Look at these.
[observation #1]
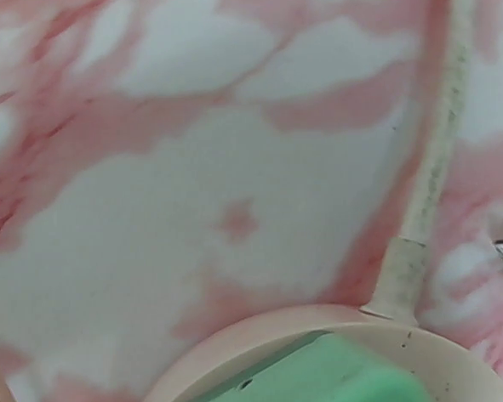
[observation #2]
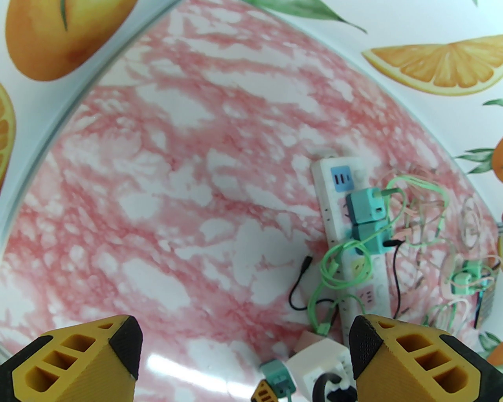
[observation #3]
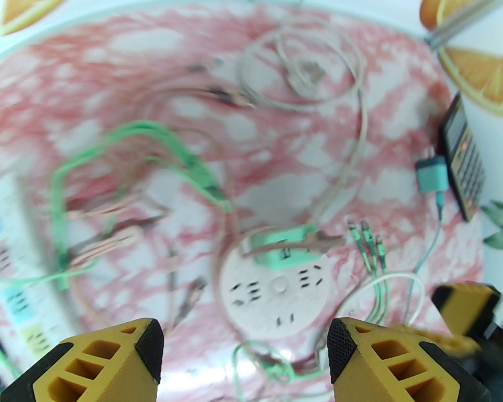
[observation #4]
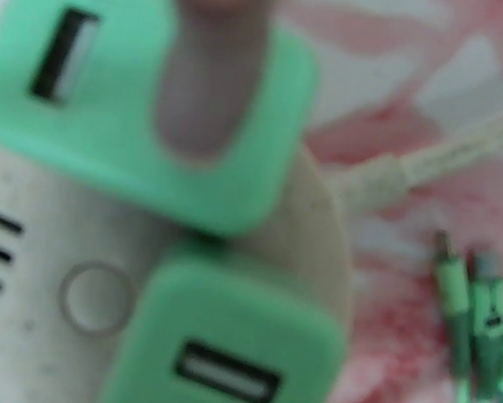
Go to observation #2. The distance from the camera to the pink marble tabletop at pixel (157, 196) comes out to 12 in.
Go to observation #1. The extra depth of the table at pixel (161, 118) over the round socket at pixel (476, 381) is 1 in.
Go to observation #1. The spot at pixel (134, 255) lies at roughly 5 in from the camera.
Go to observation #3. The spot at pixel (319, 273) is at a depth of 9 in.
